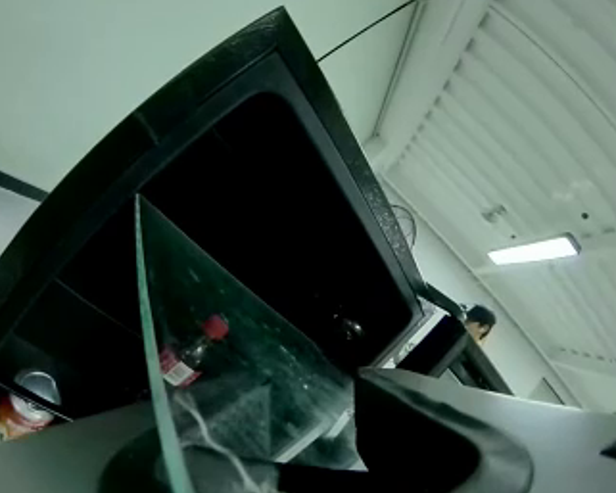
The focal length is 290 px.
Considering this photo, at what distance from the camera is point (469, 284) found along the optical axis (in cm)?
349.5

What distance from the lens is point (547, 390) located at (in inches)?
126.33

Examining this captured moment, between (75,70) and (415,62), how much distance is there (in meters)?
1.910

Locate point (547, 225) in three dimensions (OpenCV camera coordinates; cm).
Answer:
(208.1, -16.4, 209.0)

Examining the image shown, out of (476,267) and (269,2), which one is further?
(476,267)

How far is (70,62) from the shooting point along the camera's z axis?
0.491 m

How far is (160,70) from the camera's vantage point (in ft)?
2.310

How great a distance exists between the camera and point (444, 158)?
263.4 centimetres

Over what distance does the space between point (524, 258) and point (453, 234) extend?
53.55 inches

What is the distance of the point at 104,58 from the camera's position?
551 mm

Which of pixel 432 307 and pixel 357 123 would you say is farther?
pixel 357 123

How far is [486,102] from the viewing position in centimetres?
176.7

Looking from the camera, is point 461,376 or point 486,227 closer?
point 461,376

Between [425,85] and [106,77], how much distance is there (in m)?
1.993

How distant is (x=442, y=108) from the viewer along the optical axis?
2152 mm

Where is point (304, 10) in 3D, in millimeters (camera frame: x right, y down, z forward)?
(-13, -845, 854)

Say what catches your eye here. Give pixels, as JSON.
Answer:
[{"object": "red-capped bottle", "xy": [198, 348]}, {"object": "glass shelf", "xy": [246, 398]}, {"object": "can", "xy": [27, 409]}]

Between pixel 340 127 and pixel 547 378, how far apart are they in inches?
194.98
